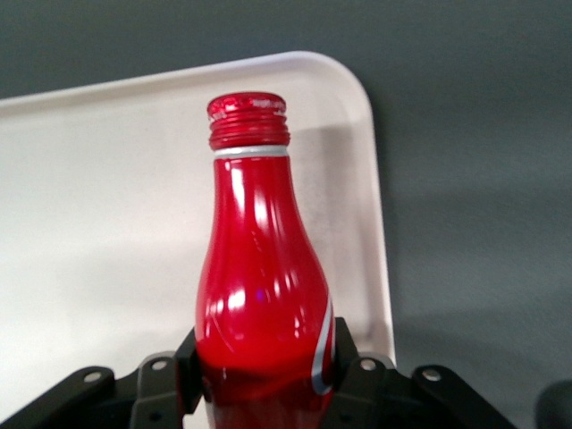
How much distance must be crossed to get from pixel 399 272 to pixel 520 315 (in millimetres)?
58

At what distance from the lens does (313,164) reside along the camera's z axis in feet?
0.547

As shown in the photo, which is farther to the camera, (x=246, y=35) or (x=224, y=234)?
(x=246, y=35)

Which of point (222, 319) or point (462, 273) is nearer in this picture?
point (222, 319)

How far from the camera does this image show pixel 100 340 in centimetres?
18.1

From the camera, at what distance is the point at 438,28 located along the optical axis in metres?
0.157

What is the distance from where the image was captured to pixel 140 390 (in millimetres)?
93

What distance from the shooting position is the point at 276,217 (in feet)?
0.362

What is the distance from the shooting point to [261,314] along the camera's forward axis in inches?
4.16

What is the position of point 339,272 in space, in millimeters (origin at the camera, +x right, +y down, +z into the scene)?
(24, 28, 168)

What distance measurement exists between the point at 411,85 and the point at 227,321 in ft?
0.433

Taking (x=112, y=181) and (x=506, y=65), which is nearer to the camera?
(x=506, y=65)

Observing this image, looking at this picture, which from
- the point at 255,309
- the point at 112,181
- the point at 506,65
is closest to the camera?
the point at 255,309

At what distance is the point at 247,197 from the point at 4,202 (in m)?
0.163

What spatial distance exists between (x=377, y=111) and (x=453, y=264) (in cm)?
8.0

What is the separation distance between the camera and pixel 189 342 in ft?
0.410

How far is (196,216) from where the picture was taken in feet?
0.568

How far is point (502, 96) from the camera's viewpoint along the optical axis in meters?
0.156

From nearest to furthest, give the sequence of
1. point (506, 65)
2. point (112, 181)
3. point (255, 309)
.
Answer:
point (255, 309) → point (506, 65) → point (112, 181)

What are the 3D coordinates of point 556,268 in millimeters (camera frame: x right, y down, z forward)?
(121, 24, 155)

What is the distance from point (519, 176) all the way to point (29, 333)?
0.865 feet

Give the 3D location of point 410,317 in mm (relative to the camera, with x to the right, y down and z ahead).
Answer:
(58, 49, 164)
